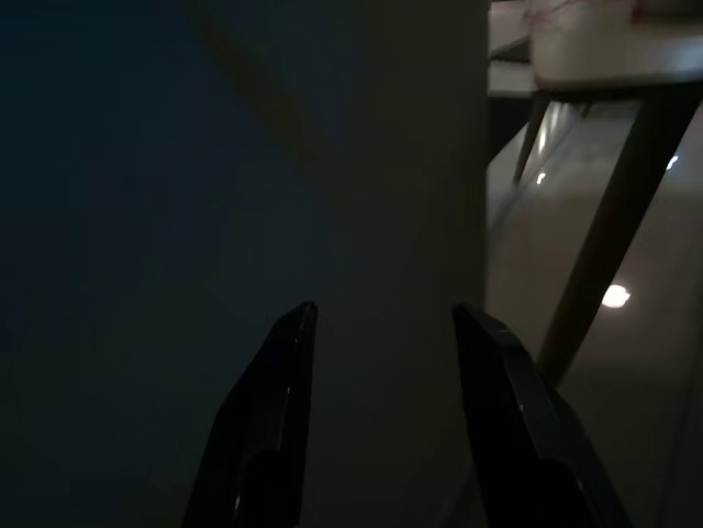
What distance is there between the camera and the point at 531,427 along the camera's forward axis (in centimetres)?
6.9

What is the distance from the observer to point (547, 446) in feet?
0.217

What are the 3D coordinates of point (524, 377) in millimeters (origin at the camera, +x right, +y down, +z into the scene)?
(29, 20, 77)

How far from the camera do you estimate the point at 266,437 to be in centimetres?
6.9

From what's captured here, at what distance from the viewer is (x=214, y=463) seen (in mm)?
66

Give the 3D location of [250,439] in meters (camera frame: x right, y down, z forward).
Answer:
(-0.016, 0.027, 0.068)

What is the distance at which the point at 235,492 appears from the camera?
62 mm

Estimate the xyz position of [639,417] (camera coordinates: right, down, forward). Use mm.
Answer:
(531, 288, 833)

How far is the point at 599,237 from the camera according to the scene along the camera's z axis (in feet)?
1.878

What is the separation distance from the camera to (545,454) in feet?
0.213

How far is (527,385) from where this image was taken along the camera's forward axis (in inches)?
2.98

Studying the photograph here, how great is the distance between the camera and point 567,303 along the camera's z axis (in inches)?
25.71
